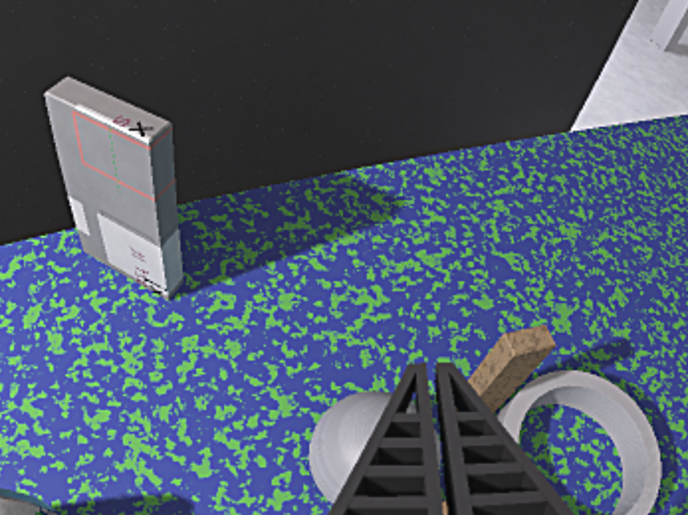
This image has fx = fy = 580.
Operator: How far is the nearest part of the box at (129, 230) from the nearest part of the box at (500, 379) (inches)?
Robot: 6.2
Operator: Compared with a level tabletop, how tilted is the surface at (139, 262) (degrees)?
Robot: 90
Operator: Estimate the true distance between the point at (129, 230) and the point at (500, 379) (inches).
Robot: 7.4
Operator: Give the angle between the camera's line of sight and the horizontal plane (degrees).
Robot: 51
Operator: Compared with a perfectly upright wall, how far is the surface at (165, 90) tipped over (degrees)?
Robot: 0
